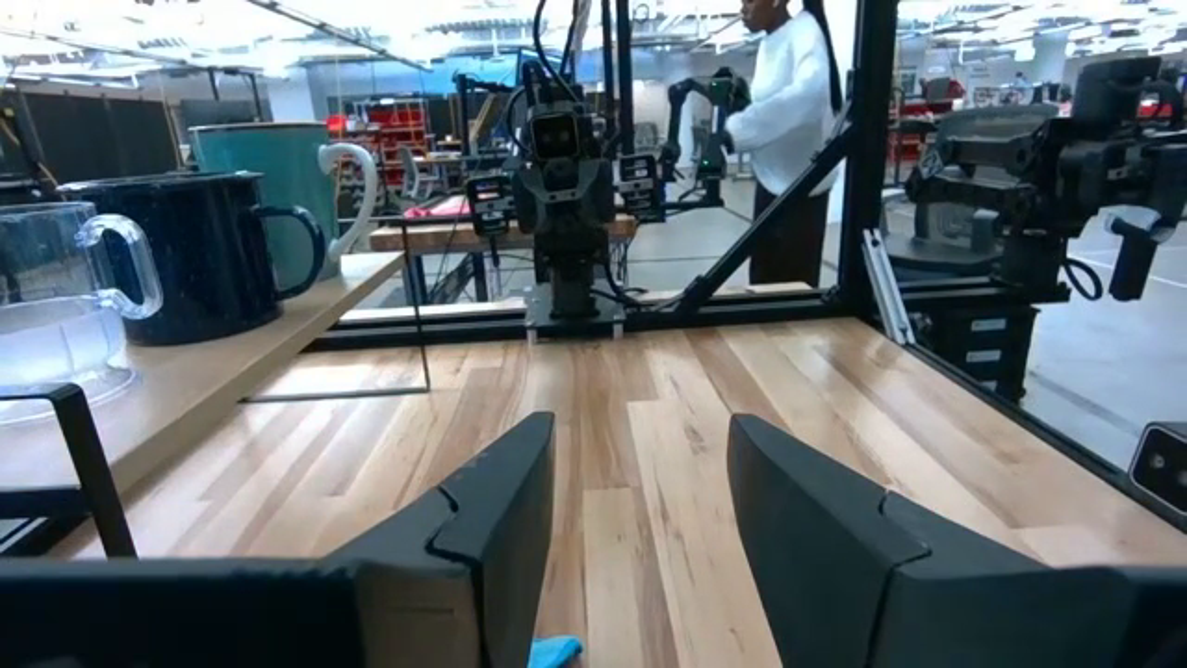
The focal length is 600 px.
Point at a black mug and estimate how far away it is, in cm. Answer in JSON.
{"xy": [199, 214], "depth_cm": 33.6}
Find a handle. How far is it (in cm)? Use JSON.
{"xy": [108, 221], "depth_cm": 25.6}
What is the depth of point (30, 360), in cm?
24.9
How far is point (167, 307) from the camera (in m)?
0.337
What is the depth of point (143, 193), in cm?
31.7
